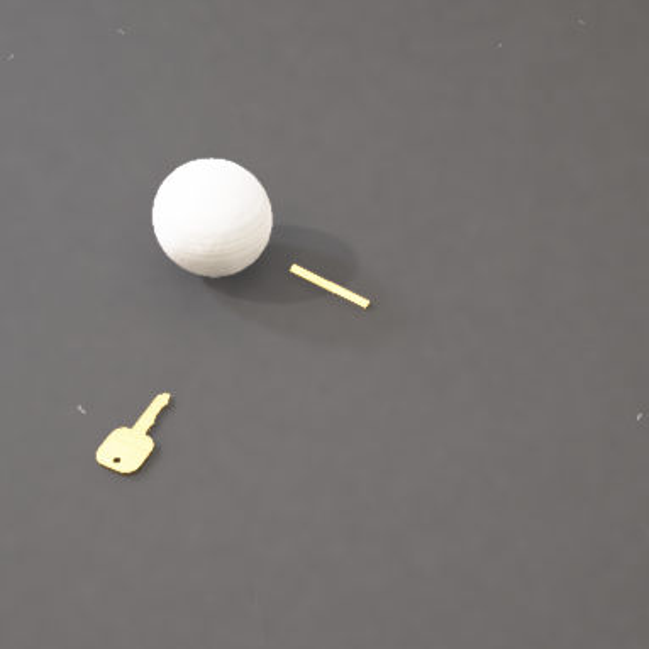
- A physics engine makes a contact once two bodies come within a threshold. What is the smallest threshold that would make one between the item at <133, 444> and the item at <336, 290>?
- approximately 112 mm
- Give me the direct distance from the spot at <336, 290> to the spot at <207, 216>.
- approximately 87 mm
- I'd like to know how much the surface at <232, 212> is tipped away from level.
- approximately 49°
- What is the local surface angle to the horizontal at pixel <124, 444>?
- approximately 0°
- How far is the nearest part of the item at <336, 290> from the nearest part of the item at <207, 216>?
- approximately 20 mm
